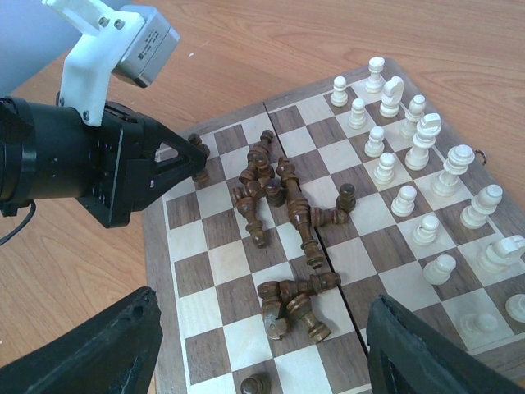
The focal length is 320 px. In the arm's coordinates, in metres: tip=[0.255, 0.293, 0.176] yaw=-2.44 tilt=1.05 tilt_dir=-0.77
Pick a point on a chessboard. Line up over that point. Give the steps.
Chessboard: at (207, 264)
Where the gripper would land: (307, 354)
Offset right in the image ≈ -0.075 m
Offset up in the image ≈ 0.067 m
Image right, in the arm's axes = (cos(yaw), sin(yaw)) = (cos(-2.44), sin(-2.44)) = (-0.764, -0.645)
Image up, in the arm's axes = (-sin(yaw), cos(yaw)) = (0.645, -0.764)
Move = offset right × image right + offset up × image up = -0.075 × (-0.764, -0.645) + 0.067 × (0.645, -0.764) = (0.101, -0.003) m
Target = tip + move = (0.255, 0.293) + (0.101, -0.003) = (0.356, 0.290) m
Distance to move = √(0.101² + (-0.003)²) = 0.101 m
Lined up before moving (within 0.02 m)? 0.101 ≥ 0.02, so no
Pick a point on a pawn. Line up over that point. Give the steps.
Pawn: at (374, 147)
Where the gripper would land: (307, 354)
Offset right in the image ≈ 0.069 m
Offset up in the image ≈ 0.155 m
Image right, in the arm's axes = (cos(yaw), sin(yaw)) = (cos(-2.44), sin(-2.44)) = (-0.764, -0.645)
Image up, in the arm's axes = (-sin(yaw), cos(yaw)) = (0.645, -0.764)
Move = offset right × image right + offset up × image up = 0.069 × (-0.764, -0.645) + 0.155 × (0.645, -0.764) = (0.047, -0.163) m
Target = tip + move = (0.255, 0.293) + (0.047, -0.163) = (0.302, 0.130) m
Distance to move = √(0.047² + (-0.163)²) = 0.170 m
Lined up before moving (within 0.02 m)? 0.170 ≥ 0.02, so no
